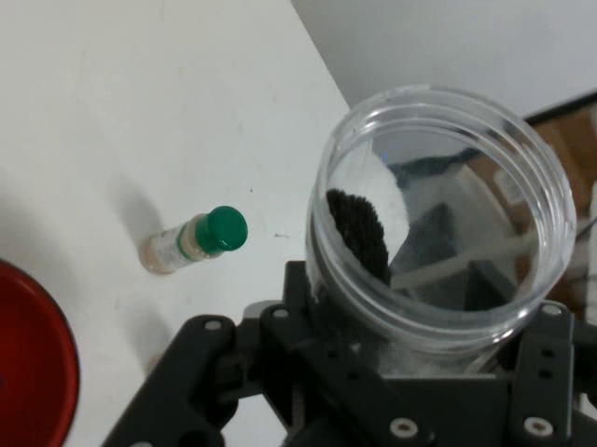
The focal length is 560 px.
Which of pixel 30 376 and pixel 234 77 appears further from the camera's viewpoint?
pixel 234 77

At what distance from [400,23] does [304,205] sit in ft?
1.849

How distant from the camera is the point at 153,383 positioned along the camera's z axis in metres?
0.114

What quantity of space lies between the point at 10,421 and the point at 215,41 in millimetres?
438

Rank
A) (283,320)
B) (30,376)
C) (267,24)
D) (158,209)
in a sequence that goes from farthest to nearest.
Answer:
(267,24), (158,209), (30,376), (283,320)

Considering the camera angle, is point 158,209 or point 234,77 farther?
point 234,77

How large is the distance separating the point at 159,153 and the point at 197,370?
443mm

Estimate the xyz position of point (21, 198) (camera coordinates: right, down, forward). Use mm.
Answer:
(-210, -18, 432)

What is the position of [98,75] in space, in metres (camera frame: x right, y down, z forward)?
(-0.180, -0.132, 0.510)

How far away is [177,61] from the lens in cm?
58.5

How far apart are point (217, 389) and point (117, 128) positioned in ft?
1.387

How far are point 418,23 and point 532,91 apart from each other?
0.241m

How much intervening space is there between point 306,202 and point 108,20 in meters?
0.289

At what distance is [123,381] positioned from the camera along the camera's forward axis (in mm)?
452

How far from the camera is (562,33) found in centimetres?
93.3

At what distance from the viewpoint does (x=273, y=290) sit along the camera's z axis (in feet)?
1.960

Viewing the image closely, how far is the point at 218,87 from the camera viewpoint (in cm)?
62.0

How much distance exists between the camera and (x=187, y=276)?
523 millimetres

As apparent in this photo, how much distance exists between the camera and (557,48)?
3.136ft

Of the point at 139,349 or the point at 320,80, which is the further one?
the point at 320,80

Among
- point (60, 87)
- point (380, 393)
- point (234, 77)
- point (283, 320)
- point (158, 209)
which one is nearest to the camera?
point (380, 393)

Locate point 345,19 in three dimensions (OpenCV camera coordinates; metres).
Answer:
(0.090, -0.400, 1.112)

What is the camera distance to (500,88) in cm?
105.4
